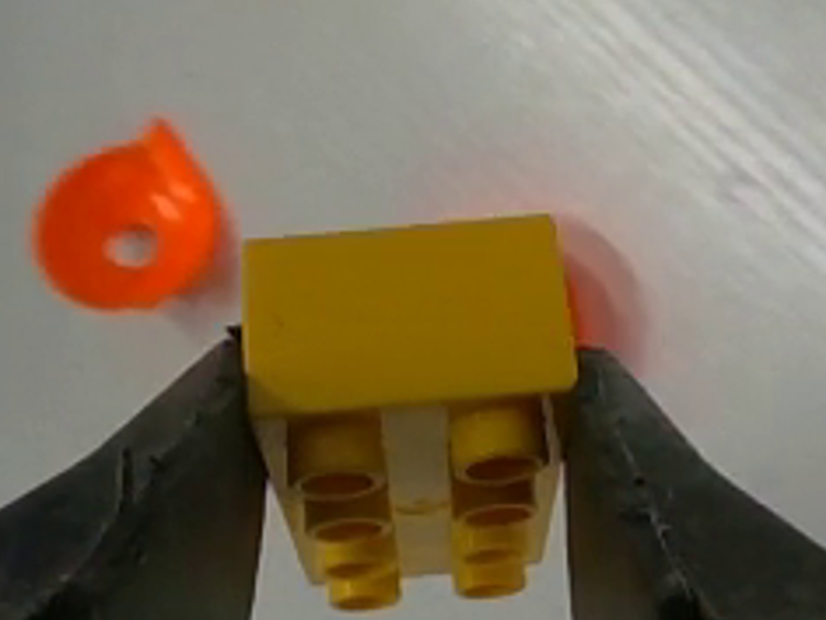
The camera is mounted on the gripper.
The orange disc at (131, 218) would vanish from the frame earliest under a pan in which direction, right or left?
right
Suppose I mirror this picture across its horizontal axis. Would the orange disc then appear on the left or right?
left
